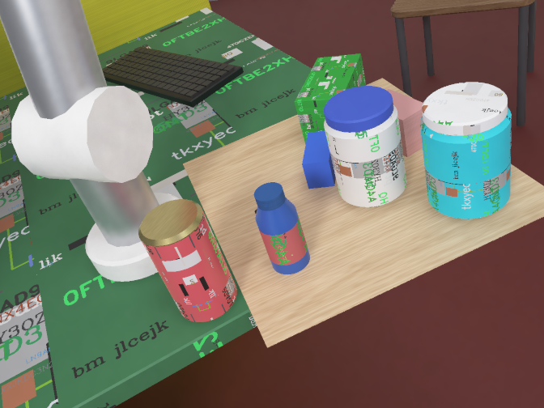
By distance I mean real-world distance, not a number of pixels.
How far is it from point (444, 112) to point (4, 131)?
925 millimetres

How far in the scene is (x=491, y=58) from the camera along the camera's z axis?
2340 millimetres

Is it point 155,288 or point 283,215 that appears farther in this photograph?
point 155,288

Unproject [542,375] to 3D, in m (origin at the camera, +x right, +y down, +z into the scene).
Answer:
(0.604, 0.382, 1.238)

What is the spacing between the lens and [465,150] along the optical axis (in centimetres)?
53.1

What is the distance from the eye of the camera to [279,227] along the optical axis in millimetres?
556

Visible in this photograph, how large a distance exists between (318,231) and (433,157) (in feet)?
0.514

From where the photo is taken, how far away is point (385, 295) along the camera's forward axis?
1520 mm

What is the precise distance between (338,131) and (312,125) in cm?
16.7

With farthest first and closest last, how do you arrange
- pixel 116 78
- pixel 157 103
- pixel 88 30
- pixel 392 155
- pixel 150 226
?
pixel 116 78, pixel 157 103, pixel 392 155, pixel 88 30, pixel 150 226

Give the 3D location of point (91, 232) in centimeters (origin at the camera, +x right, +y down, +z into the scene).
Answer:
(-23.0, 3.7, 69.5)

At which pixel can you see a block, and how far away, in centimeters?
(318, 161), 67.8 centimeters

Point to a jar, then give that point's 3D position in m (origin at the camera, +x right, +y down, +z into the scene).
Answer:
[365, 146], at (0.100, -0.062, 0.587)

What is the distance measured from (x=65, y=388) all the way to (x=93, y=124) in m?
0.271

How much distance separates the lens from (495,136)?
20.68 inches

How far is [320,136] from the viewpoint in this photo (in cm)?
72.0

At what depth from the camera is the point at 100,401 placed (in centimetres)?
54.5

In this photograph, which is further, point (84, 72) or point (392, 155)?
point (392, 155)

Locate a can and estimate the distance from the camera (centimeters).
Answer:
[189,260], 51.8 centimeters

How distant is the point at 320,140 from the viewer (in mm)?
713

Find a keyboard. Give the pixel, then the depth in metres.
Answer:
(171, 75), 1.068 metres
